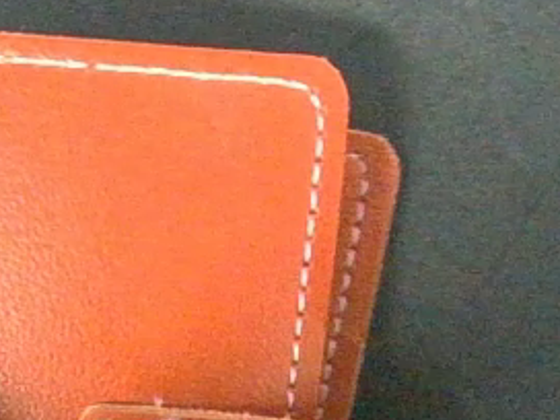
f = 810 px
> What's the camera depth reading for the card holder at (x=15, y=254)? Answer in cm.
8.7
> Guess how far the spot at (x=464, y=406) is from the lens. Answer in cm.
10.5
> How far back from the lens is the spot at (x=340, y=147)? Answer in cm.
9.2
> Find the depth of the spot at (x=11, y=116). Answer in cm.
8.6
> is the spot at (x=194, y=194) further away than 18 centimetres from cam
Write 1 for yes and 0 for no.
0
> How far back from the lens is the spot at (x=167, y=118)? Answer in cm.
8.9
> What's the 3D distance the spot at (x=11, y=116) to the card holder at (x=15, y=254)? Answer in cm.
1.5
